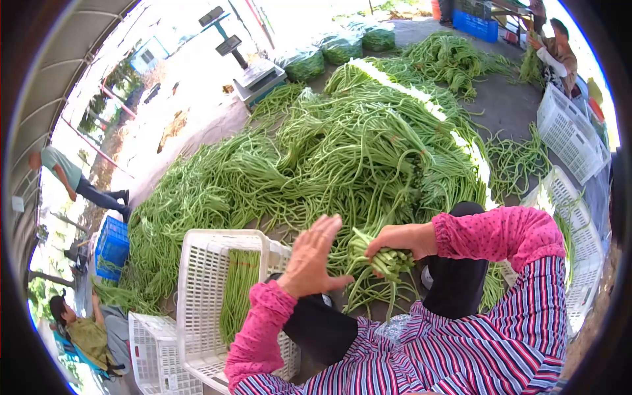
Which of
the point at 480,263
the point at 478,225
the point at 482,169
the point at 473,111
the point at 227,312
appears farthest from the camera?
the point at 473,111

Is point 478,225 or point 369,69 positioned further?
point 369,69

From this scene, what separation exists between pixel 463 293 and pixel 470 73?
146.4 centimetres

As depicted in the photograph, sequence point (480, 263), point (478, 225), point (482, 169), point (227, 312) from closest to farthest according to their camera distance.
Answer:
point (478, 225) < point (480, 263) < point (482, 169) < point (227, 312)

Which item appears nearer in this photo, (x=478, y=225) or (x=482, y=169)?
(x=478, y=225)

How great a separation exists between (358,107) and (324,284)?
721mm

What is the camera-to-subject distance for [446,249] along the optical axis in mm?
254

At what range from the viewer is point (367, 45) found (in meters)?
1.42

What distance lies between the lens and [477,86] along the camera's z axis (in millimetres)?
875

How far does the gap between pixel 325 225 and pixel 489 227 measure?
0.27 metres

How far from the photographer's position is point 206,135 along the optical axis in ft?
5.08

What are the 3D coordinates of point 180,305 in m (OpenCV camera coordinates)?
(-0.539, 0.422, 0.578)

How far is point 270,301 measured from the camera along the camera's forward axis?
28.9cm

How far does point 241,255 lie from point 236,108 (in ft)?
4.45

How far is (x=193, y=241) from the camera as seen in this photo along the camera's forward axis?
69.7 centimetres

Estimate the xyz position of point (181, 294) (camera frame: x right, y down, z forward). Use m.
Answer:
(-0.538, 0.377, 0.601)

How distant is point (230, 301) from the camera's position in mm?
793

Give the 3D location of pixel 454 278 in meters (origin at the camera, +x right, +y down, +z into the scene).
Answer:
(0.279, 0.163, 0.320)

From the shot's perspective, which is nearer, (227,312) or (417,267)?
(417,267)

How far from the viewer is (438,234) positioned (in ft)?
0.84

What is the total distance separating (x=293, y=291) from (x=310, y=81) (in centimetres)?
160.7

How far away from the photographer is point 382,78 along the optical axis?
95.3cm

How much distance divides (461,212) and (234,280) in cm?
92.8
